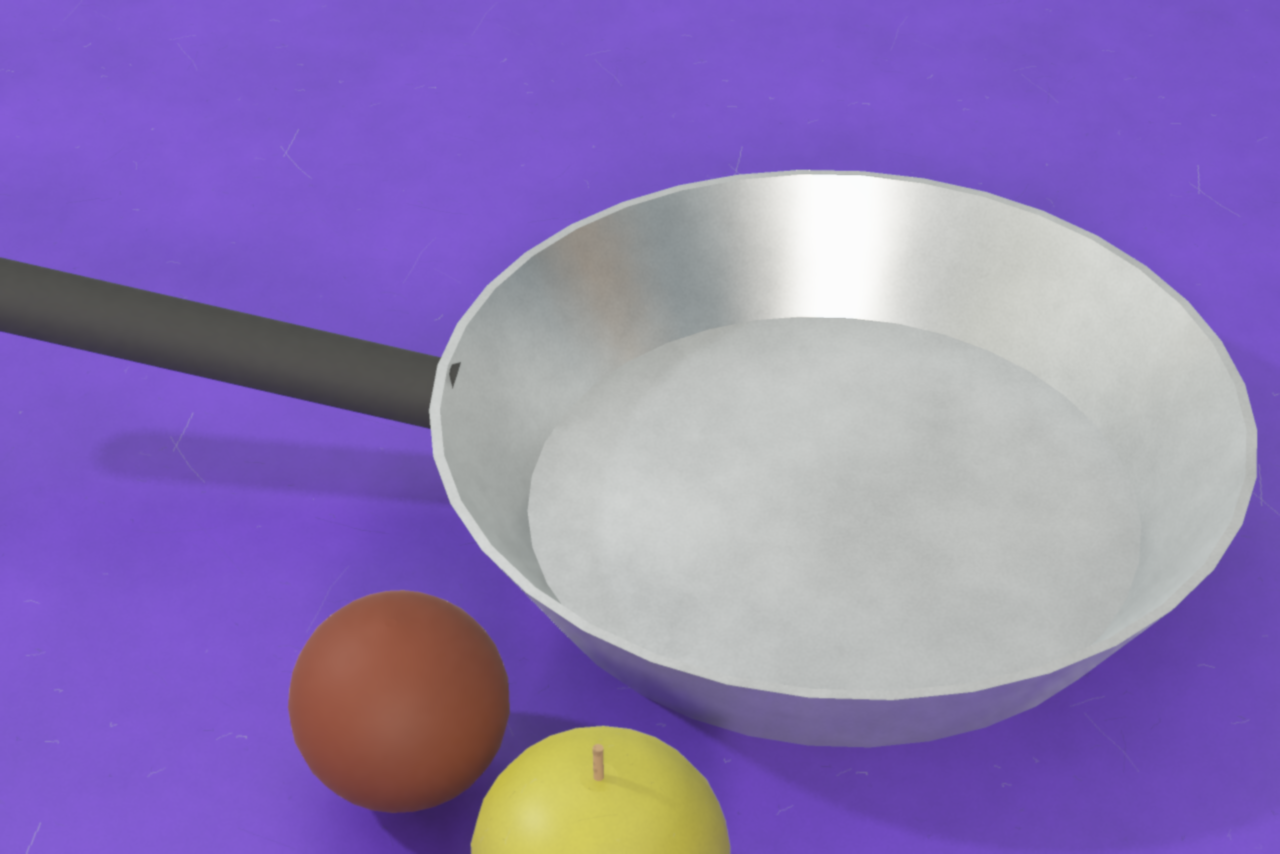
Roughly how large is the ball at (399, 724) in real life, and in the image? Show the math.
Real span: about 5.6 cm
Edge pixels: (399, 590), (399, 812)
Span in the image = 812 - 590 = 222 px
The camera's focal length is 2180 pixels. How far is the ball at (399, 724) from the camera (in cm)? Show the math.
Distance = focal length * real span / span in the image = 2180 * 5.6 / 222 = 55.0 cm
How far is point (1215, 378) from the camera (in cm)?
65.2
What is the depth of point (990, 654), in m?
0.617
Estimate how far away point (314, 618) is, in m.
0.635
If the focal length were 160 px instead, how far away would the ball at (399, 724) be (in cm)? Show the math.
Distance = focal length * real span / span in the image = 160 * 5.6 / 222 = 4.0 cm
